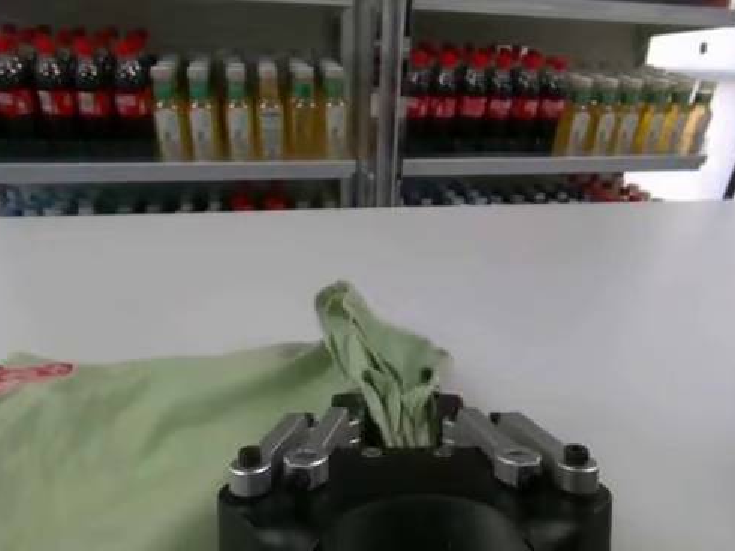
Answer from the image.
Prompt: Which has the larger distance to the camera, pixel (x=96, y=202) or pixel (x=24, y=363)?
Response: pixel (x=96, y=202)

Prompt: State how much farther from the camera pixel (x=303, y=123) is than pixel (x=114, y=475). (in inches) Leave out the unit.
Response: 33.2

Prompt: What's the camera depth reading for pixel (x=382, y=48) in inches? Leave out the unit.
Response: 37.7

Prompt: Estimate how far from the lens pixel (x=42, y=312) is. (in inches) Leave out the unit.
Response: 15.9

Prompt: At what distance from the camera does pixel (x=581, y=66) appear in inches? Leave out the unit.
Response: 54.9

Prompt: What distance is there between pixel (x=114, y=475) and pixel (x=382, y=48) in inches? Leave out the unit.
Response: 35.6

